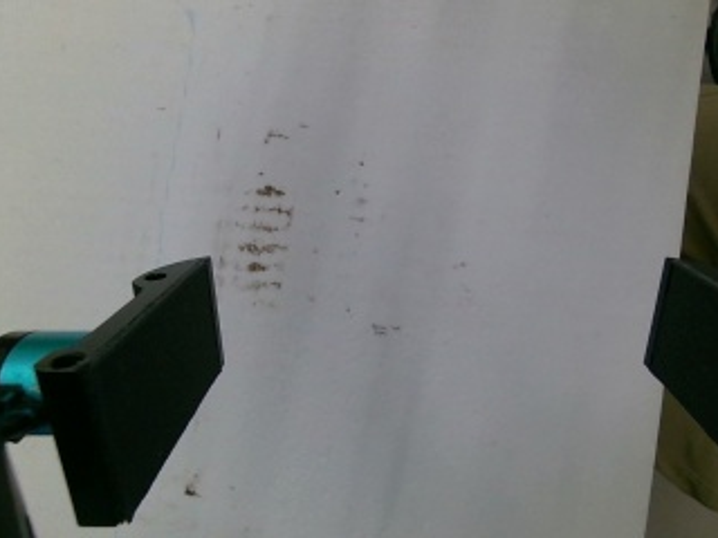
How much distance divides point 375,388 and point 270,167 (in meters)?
0.143

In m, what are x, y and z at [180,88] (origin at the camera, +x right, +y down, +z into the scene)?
(-0.107, -0.109, 0.300)

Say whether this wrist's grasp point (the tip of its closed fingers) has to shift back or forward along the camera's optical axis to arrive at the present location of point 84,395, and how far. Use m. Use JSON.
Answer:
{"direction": "back", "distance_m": 0.046}

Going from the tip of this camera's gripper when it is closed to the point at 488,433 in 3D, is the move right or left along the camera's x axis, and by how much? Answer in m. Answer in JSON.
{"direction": "right", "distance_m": 0.056}

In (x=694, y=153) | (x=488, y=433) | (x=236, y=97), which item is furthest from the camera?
(x=694, y=153)

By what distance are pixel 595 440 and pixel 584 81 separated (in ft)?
0.667

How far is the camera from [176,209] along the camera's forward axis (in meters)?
0.297

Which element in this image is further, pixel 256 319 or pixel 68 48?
pixel 68 48

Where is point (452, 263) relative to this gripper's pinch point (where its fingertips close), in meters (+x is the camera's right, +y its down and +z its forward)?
(0.036, -0.011, 0.163)

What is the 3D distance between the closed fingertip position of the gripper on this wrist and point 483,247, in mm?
171

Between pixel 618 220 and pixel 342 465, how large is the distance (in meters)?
0.209

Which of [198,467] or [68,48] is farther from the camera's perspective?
[68,48]

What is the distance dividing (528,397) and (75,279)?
27.6 cm

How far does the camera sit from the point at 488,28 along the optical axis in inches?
10.93

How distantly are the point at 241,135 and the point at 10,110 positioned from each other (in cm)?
14.7

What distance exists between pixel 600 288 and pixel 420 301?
0.101 meters

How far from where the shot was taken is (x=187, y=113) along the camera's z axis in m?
0.299

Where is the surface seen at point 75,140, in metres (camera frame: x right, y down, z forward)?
(-0.172, -0.079, 0.307)

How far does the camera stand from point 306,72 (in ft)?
0.953

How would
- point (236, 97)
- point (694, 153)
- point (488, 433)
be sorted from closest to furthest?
1. point (488, 433)
2. point (236, 97)
3. point (694, 153)

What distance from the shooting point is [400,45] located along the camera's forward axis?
0.931 ft

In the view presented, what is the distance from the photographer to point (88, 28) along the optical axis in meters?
0.308

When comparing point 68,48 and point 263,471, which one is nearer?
point 263,471

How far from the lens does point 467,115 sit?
27.7 cm

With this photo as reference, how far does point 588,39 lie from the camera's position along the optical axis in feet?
0.886

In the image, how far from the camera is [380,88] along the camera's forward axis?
0.933 feet

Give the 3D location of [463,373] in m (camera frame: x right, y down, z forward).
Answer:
(0.059, 0.059, 0.272)
